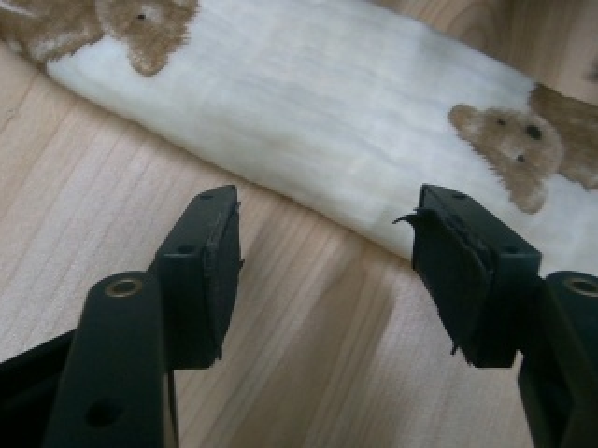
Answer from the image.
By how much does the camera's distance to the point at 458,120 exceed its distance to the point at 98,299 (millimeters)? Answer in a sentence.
Depth-wise, the point at 458,120 exceeds the point at 98,299 by 58 mm.

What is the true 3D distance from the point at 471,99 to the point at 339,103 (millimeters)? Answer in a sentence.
The point at 339,103 lies at a distance from the point at 471,99 of about 43 mm.

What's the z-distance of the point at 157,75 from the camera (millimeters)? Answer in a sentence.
The camera's distance to the point at 157,75 comes out to 122 mm.

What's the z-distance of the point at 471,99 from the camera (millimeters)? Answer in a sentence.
In camera coordinates, the point at 471,99 has a depth of 128 mm.

